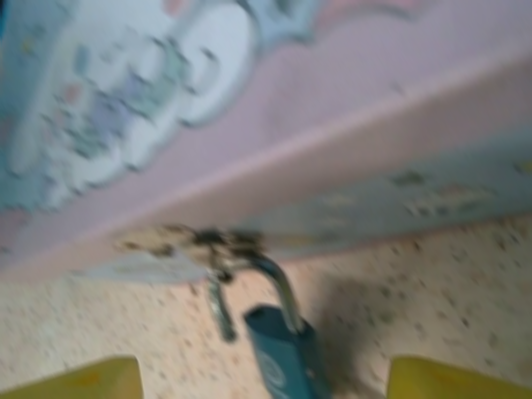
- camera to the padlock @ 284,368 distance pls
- 11.6 centimeters
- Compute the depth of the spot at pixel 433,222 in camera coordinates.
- 10.6 centimeters
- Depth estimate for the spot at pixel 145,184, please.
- 7.8 centimeters
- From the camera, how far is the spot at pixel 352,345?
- 12.7 centimeters
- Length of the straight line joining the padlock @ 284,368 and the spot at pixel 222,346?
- 5.2 centimeters
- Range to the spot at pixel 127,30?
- 9.4 centimeters
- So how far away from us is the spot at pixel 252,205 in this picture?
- 7.8 centimeters
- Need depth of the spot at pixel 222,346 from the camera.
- 16.2 centimeters
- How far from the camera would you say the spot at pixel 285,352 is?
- 11.4 centimeters
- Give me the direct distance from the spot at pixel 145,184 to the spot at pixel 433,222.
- 6.6 centimeters
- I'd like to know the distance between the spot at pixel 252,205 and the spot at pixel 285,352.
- 5.2 centimeters
